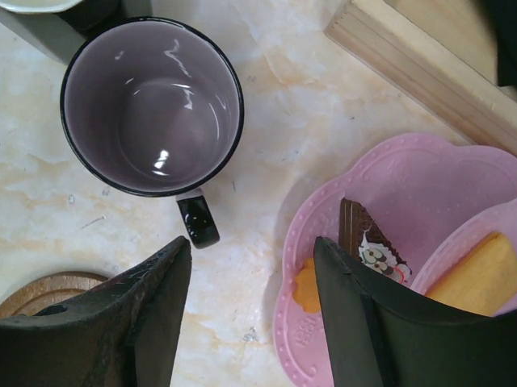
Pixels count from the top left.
from the fingertips to the brown cake slice, what's the x, y, z offset in centimeters? axes are x right, y down, z forward. (7.5, 1.2, 9.6)
